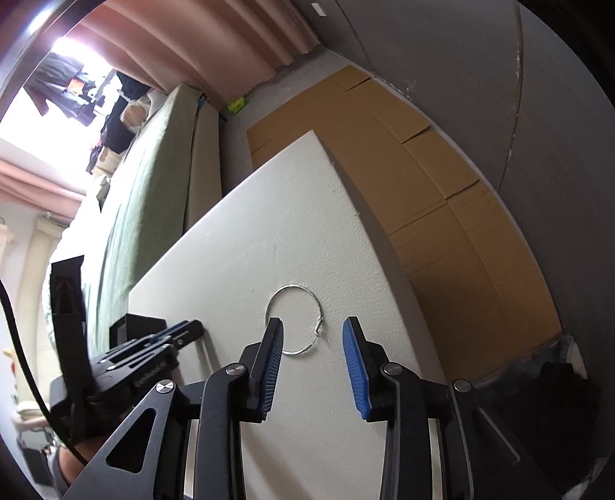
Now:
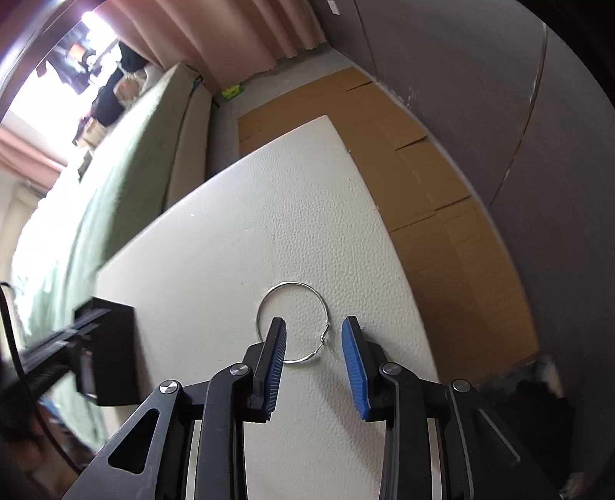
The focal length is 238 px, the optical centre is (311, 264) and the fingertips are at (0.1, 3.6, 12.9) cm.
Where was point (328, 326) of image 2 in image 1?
[321, 320]
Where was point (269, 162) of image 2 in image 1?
[268, 181]
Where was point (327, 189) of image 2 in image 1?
[316, 202]
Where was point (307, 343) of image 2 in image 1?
[305, 336]
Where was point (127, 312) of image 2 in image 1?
[158, 324]
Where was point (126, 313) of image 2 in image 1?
[156, 325]
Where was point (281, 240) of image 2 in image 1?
[280, 251]
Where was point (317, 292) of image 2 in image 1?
[311, 292]
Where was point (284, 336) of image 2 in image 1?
[280, 336]
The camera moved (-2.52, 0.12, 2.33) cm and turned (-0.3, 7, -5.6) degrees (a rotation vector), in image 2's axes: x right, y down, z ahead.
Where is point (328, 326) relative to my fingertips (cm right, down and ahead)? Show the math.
In image 1: (321, 320)
Lens distortion: small
Corrected for the turn = (321, 320) rotated by (0.3, -7, 5.6) degrees = (286, 318)
Shift in x = 286 - 328 = -42 px
Pixels from centre = 286 - 311 = -25 px
Depth = (focal length * move right - pixels from centre * move ahead) / shift = (238 * (-2.52) - (-25) * 2.33) / (-42) = (-599.76 - (-58.25)) / (-42) = -541.51 / (-42) = 12.9 cm
Right of the camera = (x - centre x) * depth / focal length = (328 - 311) * 12.9 / 238 = 0.9 cm
Down from the camera = (y - centre y) * depth / focal length = (326 - 264) * 12.9 / 238 = 3.4 cm
From the fingertips = (right, down, depth) - fingertips = (0.9, 3.4, 12.9) - (0.1, 3.6, 12.9) = (0.8, -0.2, 0.0) cm
Is that point where the fingertips would close? yes
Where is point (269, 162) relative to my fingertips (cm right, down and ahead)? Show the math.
In image 1: (268, 181)
Lens distortion: small
Corrected for the turn = (268, 181) rotated by (0.3, -7, 5.6) degrees = (246, 172)
Shift in x = 246 - 269 = -23 px
Pixels from centre = 246 - 311 = -65 px
Depth = (focal length * move right - pixels from centre * move ahead) / shift = (238 * (-2.52) - (-65) * 2.33) / (-23) = (-599.76 - (-151.45)) / (-23) = -448.31 / (-23) = 19.5 cm
Right of the camera ~ -3.7 cm
Down from the camera ~ -9.1 cm
From the fingertips = (right, down, depth) - fingertips = (-3.7, -9.1, 19.5) - (0.1, 3.6, 12.9) = (-3.8, -12.7, 6.6) cm
Is that point where the fingertips would close? no
